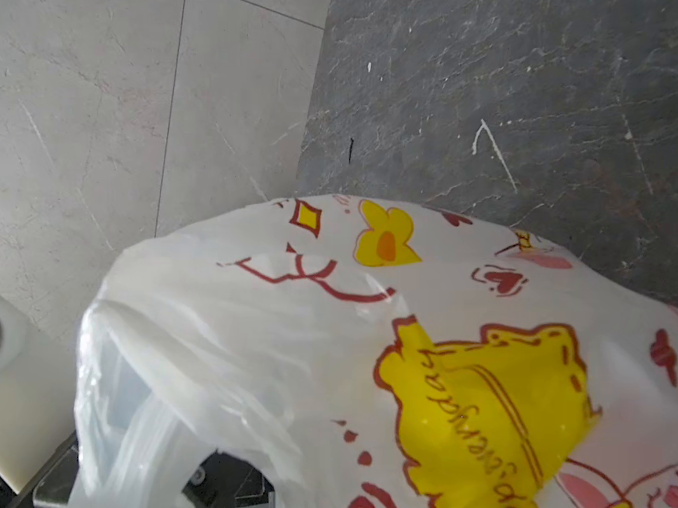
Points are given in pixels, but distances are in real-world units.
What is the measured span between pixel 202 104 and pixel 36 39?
0.209m

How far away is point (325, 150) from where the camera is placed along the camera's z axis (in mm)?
613

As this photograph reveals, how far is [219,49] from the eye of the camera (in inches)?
26.27

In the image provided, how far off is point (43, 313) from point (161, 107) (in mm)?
325

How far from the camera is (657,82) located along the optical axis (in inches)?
10.74

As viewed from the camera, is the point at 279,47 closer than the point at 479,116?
No

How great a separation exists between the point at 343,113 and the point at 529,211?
0.305 metres

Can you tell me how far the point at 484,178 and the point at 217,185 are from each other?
17.79 inches

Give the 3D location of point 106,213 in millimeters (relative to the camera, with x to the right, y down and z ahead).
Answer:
(-334, -53, 653)

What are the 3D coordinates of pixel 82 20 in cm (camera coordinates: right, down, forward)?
(-32.3, -27.2, 58.6)

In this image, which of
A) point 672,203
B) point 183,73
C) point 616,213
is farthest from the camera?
point 183,73

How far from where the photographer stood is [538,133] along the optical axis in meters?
0.336

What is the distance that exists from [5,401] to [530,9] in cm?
38.2

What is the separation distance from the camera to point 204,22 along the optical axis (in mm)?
649

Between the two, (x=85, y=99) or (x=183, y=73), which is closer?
(x=85, y=99)

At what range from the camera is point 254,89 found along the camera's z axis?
27.65 inches

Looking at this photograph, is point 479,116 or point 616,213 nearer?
point 616,213

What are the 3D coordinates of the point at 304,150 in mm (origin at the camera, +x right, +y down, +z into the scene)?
(-52, -133, 668)

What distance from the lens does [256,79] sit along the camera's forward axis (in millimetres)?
700

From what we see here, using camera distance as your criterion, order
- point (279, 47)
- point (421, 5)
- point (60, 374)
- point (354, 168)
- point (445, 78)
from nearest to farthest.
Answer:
point (60, 374)
point (445, 78)
point (421, 5)
point (354, 168)
point (279, 47)

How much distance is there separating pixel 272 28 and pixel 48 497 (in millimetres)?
656

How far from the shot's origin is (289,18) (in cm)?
69.9

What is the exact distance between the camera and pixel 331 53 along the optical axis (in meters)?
0.626
